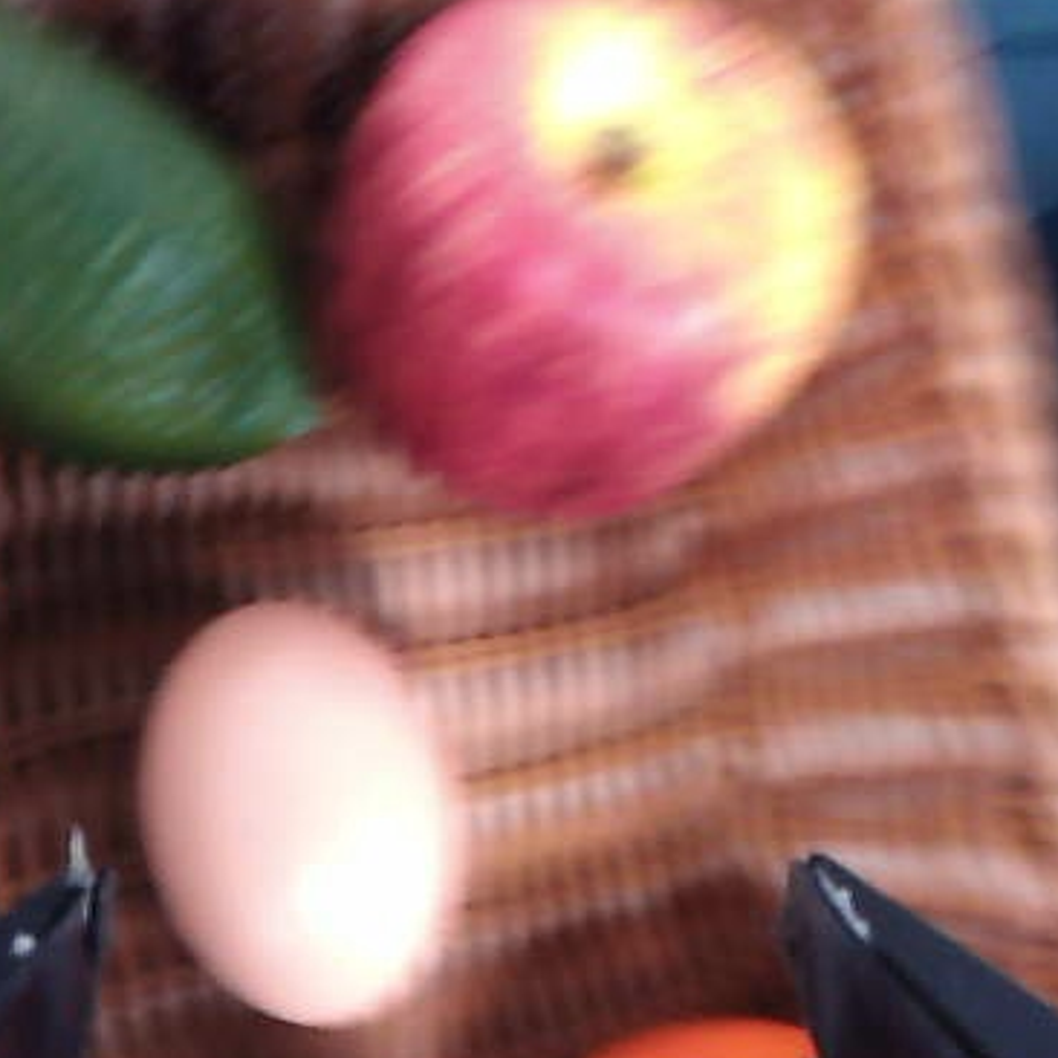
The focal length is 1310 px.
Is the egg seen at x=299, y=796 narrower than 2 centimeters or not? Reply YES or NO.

NO

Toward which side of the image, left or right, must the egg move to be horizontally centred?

right

